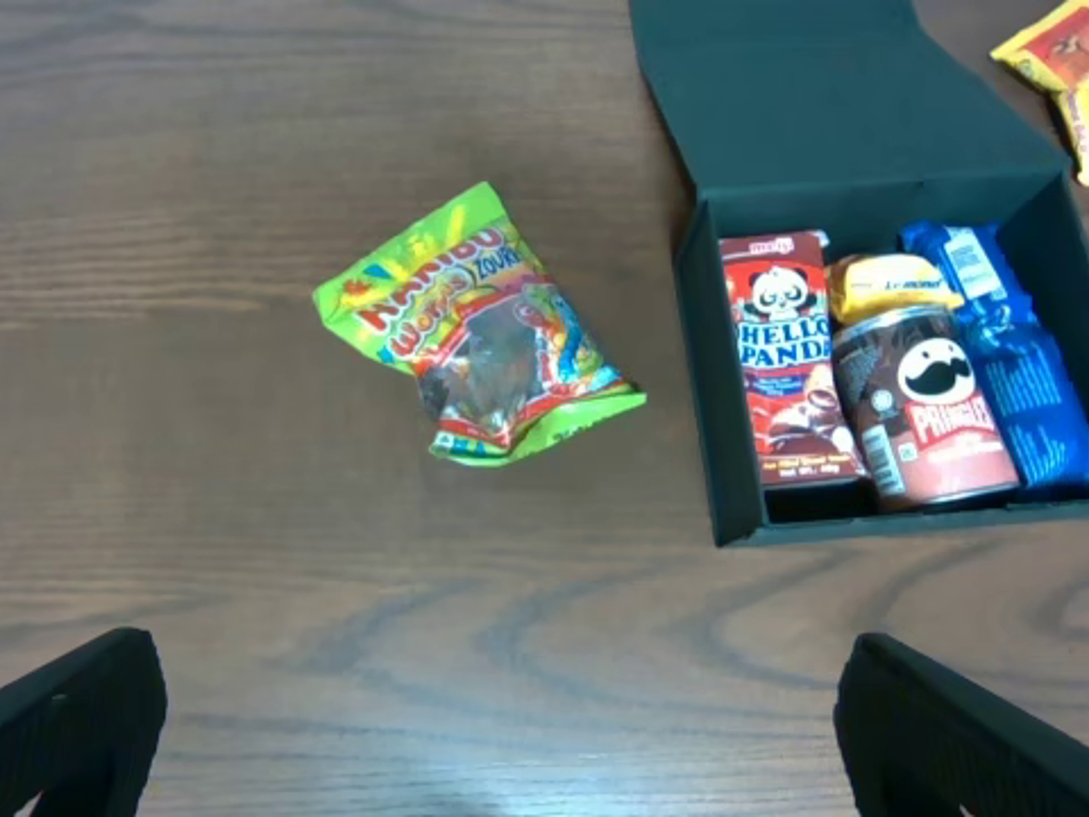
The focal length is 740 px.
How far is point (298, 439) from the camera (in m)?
0.453
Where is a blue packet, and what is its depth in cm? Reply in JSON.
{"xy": [1010, 343], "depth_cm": 39.3}
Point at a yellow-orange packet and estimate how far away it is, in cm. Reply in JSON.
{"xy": [1060, 53], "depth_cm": 47.0}
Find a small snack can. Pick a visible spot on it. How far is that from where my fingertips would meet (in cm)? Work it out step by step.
Where the fingertips would meet: at (484, 669), depth ≈ 9.5 cm
Small snack can: at (938, 461), depth ≈ 36.2 cm
Ahead = object depth - fingertip depth = 36.2 - 9.5 = 26.7 cm
Right of the fingertips ≈ 22.1 cm
Down from the fingertips ≈ -0.7 cm
Straight-line distance = √(ahead² + right² + down²) = √(26.7² + 22.1² + (-0.7)²) = 34.7 cm
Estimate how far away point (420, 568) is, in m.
0.427
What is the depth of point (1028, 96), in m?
0.492
